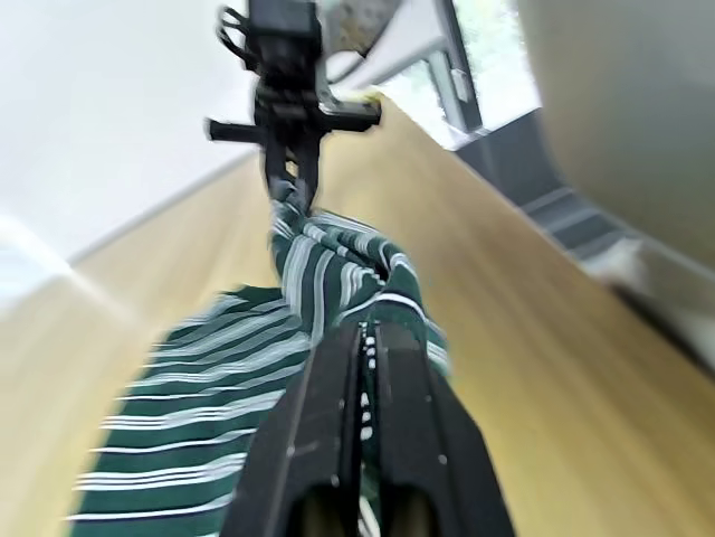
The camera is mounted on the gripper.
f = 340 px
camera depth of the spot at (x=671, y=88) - 9.6 cm.
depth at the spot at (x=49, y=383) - 39.9 cm.
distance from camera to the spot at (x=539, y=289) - 19.4 cm.
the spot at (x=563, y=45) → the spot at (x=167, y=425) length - 27.8 cm.
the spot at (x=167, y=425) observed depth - 21.5 cm.
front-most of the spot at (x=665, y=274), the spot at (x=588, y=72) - The spot at (x=588, y=72).
